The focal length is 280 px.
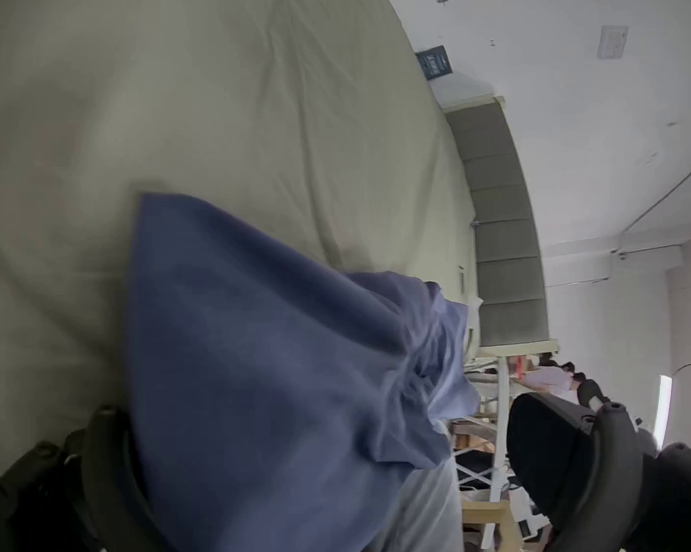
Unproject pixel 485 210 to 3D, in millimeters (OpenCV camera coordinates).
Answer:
(560, -261, 1000)

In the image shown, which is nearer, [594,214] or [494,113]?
[494,113]

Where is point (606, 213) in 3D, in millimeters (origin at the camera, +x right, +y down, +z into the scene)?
(3024, -703, 2215)

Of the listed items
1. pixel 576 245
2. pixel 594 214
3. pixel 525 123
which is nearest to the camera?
pixel 525 123

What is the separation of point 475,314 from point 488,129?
0.847 metres

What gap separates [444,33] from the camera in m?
0.786

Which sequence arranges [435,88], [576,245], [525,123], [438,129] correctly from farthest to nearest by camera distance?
[576,245] → [525,123] → [435,88] → [438,129]

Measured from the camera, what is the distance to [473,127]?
1.075m

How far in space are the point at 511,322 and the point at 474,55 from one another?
1.142 m

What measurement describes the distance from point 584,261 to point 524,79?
3.711 metres

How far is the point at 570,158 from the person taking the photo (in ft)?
4.784

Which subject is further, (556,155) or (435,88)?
(556,155)

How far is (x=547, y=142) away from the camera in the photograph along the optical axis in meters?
1.362

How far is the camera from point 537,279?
87.2 cm

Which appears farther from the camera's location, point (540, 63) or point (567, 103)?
point (567, 103)

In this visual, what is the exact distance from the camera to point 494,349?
90.9 centimetres

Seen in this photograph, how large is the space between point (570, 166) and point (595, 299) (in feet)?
9.451

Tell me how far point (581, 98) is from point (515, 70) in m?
0.492

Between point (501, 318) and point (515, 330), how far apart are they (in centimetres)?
7.2

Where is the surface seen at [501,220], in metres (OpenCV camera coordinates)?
(0.612, -0.215, 0.964)

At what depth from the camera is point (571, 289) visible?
130.08 inches

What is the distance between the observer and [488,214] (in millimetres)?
992

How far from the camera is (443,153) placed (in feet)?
2.370
